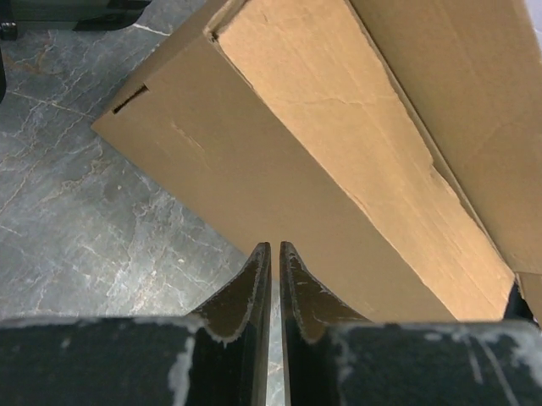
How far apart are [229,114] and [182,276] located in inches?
7.27

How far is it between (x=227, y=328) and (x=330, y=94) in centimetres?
10.6

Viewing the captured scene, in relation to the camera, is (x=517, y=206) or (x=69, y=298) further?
(x=69, y=298)

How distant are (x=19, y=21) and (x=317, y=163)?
0.198 meters

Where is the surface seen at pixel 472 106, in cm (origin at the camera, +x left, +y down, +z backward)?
(-9.4, -4.5, -16.8)

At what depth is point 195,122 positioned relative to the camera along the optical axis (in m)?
0.165

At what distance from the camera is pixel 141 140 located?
22.3cm

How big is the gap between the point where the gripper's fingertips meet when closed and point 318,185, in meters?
0.034

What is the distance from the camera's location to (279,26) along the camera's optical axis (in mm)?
127

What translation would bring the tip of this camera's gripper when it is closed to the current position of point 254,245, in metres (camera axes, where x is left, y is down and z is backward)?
(0.014, 0.014, -0.136)

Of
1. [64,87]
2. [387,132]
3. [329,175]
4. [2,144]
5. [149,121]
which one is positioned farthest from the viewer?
[64,87]

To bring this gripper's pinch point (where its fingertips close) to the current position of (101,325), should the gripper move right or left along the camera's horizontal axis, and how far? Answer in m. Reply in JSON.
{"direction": "left", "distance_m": 0.017}

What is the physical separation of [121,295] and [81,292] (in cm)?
2.7

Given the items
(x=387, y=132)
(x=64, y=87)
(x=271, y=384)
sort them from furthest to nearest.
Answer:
(x=271, y=384) > (x=64, y=87) > (x=387, y=132)

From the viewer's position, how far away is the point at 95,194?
10.15 inches

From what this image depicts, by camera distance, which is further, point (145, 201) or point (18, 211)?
point (145, 201)

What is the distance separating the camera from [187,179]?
23.9cm

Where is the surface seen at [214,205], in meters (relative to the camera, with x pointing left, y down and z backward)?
(0.039, 0.001, -0.255)

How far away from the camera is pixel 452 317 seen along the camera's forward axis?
0.208 m

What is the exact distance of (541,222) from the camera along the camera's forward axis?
205mm

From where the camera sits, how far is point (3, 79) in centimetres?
20.6

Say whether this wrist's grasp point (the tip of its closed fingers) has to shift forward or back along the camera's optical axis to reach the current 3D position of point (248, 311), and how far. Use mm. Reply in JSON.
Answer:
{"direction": "back", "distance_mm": 70}

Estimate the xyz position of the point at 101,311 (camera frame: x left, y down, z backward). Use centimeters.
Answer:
(11.7, 7.5, -25.4)

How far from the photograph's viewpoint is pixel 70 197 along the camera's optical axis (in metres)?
0.248

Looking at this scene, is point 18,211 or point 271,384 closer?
point 18,211

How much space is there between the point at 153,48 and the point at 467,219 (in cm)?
26.2

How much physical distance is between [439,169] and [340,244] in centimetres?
7.1
